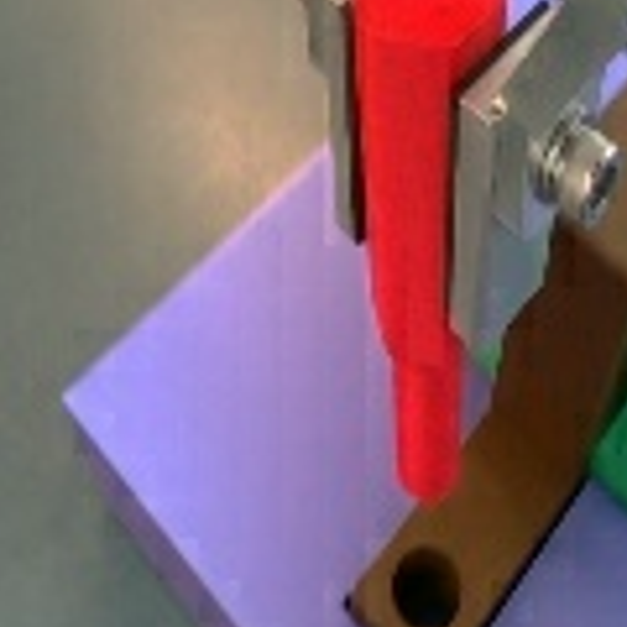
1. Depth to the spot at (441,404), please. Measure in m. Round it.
About 0.17 m.
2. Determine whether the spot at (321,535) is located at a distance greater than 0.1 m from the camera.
Yes.
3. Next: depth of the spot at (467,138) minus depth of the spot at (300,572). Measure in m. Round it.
About -0.11 m.
